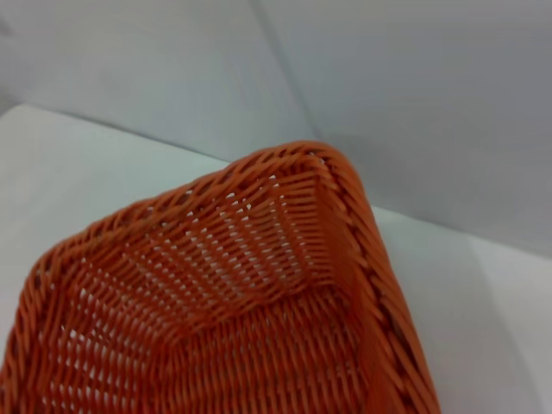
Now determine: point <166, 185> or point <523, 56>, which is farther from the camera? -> point <166, 185>
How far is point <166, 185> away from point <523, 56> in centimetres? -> 36.1 cm
